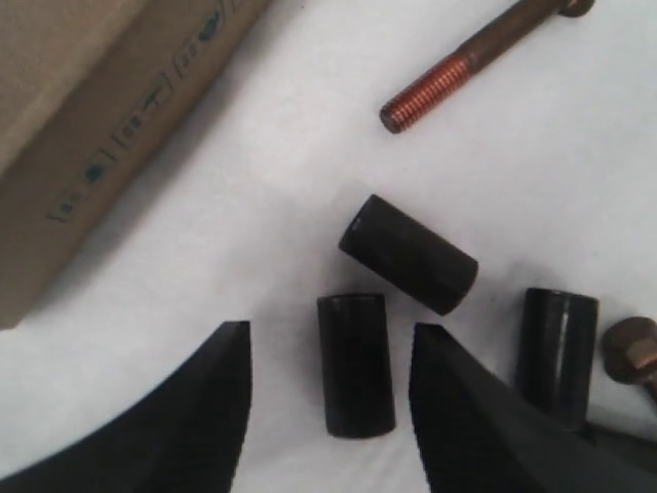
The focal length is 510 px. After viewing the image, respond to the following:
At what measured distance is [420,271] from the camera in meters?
0.123

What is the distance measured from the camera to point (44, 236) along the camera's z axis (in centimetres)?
10.8

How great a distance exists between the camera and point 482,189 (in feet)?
0.465

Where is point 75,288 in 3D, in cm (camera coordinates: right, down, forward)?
(-6.5, 1.6, 13.0)

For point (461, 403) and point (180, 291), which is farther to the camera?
point (180, 291)

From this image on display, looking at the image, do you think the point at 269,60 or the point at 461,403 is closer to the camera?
the point at 461,403

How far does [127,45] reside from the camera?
0.090 metres

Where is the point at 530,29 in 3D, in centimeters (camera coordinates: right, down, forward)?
(5.4, -5.3, 13.9)

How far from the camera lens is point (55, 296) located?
129 millimetres

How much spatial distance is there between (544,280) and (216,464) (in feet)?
0.321

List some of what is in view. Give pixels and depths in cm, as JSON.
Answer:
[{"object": "black sleeve", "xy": [356, 365], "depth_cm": 12.1}]

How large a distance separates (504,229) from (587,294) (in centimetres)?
2.9

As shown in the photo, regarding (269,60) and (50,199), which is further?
(269,60)

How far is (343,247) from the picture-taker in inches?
4.94

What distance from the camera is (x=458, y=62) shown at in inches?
5.25

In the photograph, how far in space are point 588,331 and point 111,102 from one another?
0.392 ft

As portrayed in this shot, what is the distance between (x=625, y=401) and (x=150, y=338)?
12.8 centimetres

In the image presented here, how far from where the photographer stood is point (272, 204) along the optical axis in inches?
5.37
